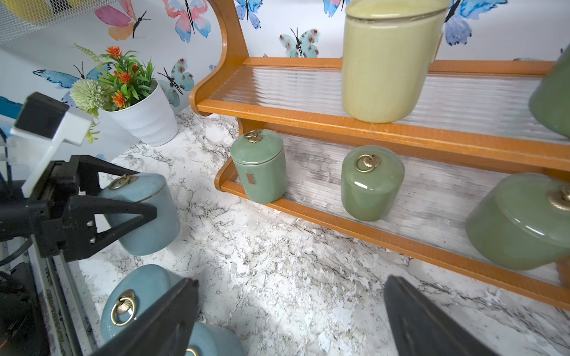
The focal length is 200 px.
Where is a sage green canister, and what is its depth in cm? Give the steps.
Location: (517, 226)
Edges: (517, 173), (517, 269)
Apparent size = 269 − 173 = 96 px
Actual size ≈ 9.7 cm
Depth = focal length × actual size ÷ apparent size = 200 × 9.7 ÷ 96 = 20.2 cm
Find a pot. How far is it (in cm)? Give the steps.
Location: (147, 119)
Edges: (135, 104), (161, 144)
Apparent size = √((161 − 135)² + (144 − 104)²) = 48 px
Actual size ≈ 10.7 cm
Depth = focal length × actual size ÷ apparent size = 200 × 10.7 ÷ 48 = 44.6 cm
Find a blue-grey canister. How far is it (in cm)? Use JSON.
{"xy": [141, 187], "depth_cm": 25.7}
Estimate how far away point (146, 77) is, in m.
0.439
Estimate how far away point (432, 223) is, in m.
0.288
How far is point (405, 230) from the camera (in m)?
0.287
